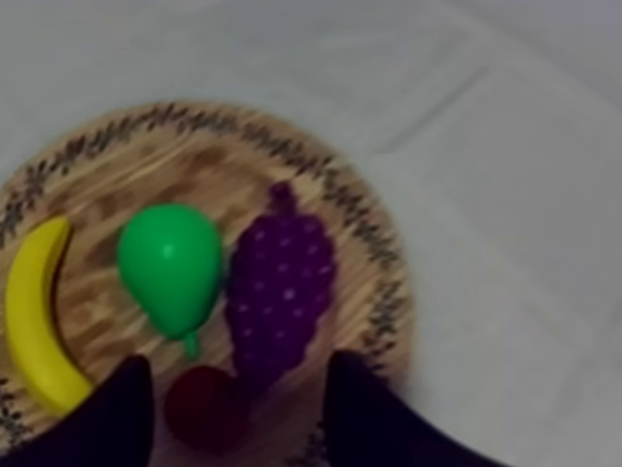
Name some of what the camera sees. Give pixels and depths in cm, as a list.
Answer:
- board (92,164): 38.4 cm
- pear (171,266): 31.0 cm
- banana (36,331): 29.8 cm

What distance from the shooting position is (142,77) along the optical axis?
430 mm

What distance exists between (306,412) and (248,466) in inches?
1.84

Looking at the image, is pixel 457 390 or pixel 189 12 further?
pixel 189 12

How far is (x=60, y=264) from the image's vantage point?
1.162 feet

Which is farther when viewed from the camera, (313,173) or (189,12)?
(189,12)

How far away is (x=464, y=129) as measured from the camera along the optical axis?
43.6cm

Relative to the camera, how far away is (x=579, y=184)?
426mm

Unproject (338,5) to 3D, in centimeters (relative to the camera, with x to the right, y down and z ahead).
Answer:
(2.8, -20.8, 48.5)

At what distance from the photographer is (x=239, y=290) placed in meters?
0.317

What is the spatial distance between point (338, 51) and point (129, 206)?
217 millimetres

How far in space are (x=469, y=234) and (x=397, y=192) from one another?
2.35 inches

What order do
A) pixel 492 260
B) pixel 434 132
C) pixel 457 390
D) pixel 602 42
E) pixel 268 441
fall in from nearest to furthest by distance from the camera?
1. pixel 268 441
2. pixel 457 390
3. pixel 492 260
4. pixel 434 132
5. pixel 602 42

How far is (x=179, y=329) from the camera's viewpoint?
0.320 metres

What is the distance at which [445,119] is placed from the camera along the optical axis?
1.438 ft

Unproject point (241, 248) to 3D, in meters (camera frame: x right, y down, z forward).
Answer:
(-0.041, 0.009, 0.329)

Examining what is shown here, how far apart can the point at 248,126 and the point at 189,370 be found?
0.191 meters

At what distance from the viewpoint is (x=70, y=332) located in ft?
1.094
